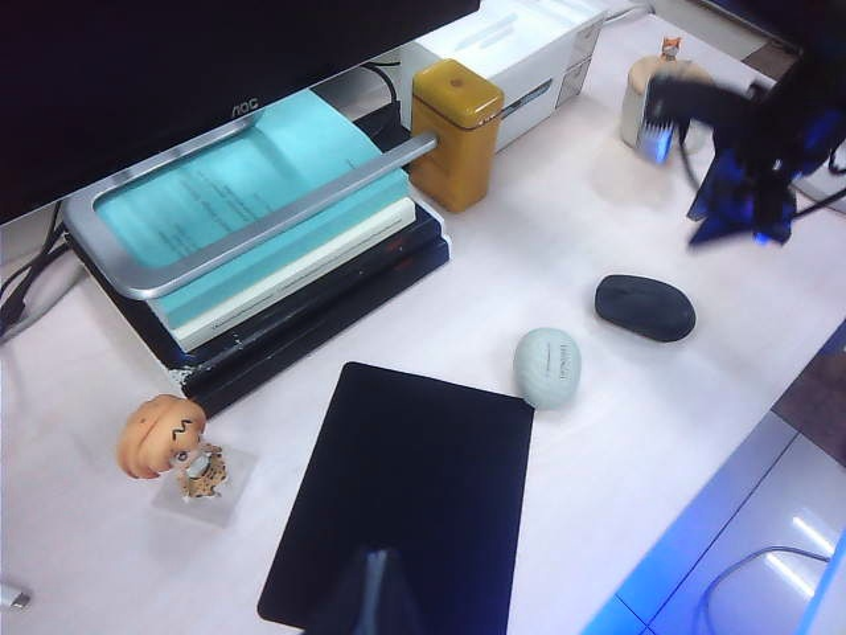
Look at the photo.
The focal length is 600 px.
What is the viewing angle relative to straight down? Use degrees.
35 degrees
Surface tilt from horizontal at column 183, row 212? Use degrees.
0 degrees
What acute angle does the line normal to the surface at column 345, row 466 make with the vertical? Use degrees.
1 degree
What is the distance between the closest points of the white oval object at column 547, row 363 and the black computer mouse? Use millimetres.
73 millimeters
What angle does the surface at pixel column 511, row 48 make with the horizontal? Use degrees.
1 degree
